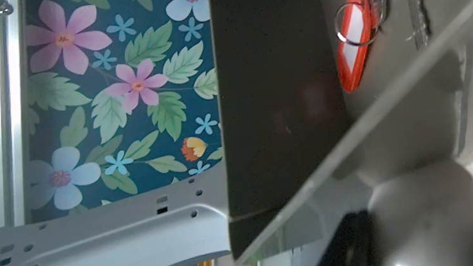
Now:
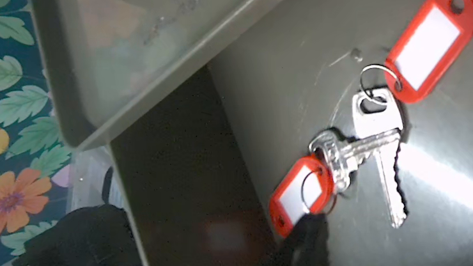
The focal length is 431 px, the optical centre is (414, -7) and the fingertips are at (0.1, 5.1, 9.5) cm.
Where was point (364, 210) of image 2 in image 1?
[396, 39]
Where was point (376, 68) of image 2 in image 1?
out of view
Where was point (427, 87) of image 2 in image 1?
out of view
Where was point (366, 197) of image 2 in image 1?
[397, 24]
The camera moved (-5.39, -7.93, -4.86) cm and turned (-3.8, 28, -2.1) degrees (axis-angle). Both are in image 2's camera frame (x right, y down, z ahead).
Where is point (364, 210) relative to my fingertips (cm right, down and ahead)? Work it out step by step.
In image 1: (396, 39)
Lens distortion: small
Corrected for the turn = (396, 39) rotated by (3.8, -28, 2.1) degrees = (160, 10)
Shift in x = 160 - 364 = -204 px
Pixels from centre = 160 - 414 = -254 px
Depth = (focal length * move right - pixels from centre * move ahead) / shift = (431 * (-5.39) - (-254) * (-4.86)) / (-204) = (-2323.09 - 1234.44) / (-204) = -3557.53 / (-204) = 17.4 cm
Right of the camera ~ -2.0 cm
Down from the camera ~ 8.2 cm
From the fingertips = (right, down, depth) - fingertips = (-2.0, 8.2, 17.4) - (0.1, 5.1, 9.5) = (-2.1, 3.1, 7.9) cm
Would the fingertips close on that exact spot? no
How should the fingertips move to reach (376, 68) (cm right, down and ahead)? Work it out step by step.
In image 1: out of view, so can't triangulate
Depth ~ 17.5 cm
Right of the camera ~ -1.5 cm
Down from the camera ~ 2.8 cm
From the fingertips = (right, down, depth) - fingertips = (-1.5, 2.8, 17.5) - (0.1, 5.1, 9.5) = (-1.6, -2.3, 8.0) cm
Would the fingertips close on that exact spot? no
